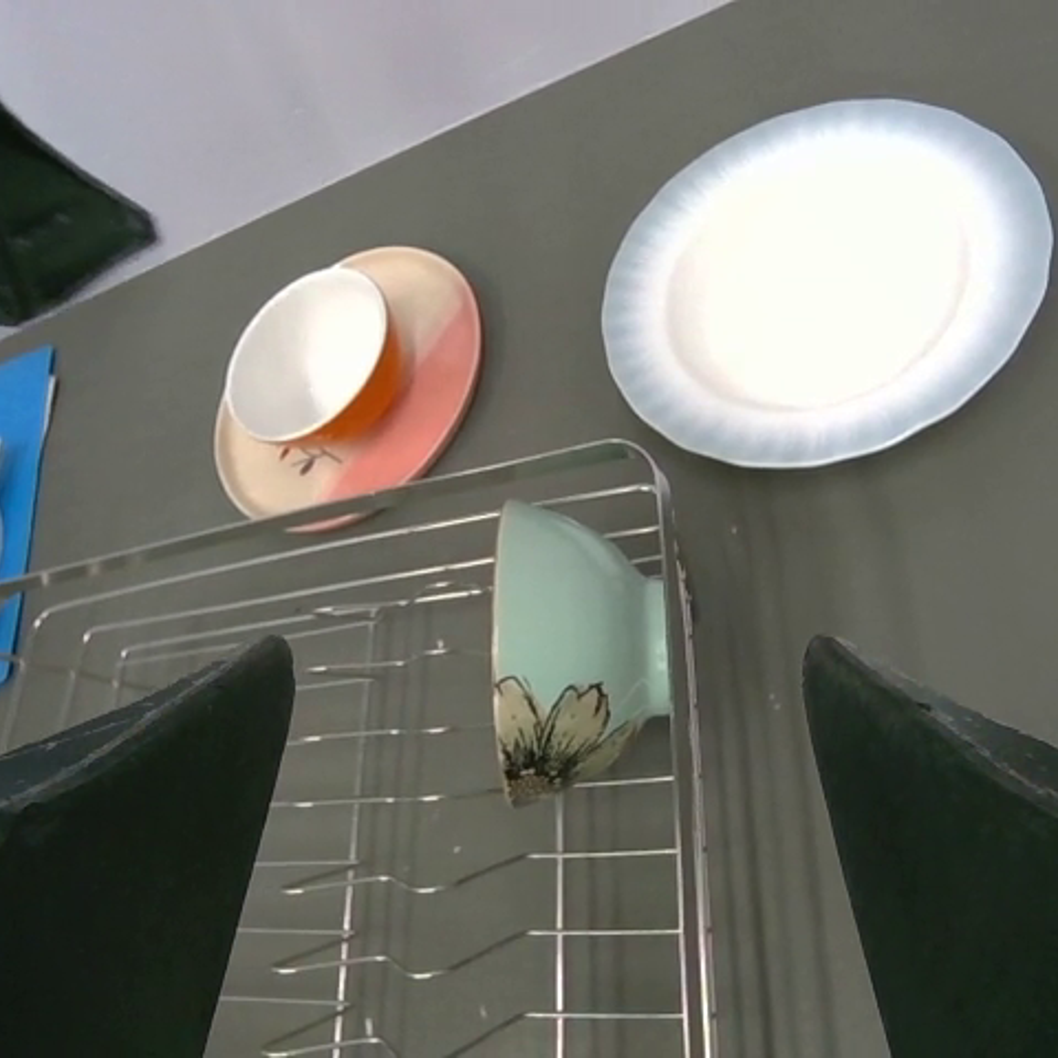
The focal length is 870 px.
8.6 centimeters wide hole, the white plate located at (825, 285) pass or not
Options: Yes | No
No
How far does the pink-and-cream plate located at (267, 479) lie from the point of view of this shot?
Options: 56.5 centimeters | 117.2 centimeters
56.5 centimeters
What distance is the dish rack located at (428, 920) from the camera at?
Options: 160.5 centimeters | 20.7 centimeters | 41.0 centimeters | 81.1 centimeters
41.0 centimeters
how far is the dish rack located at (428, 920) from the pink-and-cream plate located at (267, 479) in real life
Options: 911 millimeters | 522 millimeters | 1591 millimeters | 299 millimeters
299 millimeters
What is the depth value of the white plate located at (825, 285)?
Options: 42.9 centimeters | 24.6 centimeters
42.9 centimeters
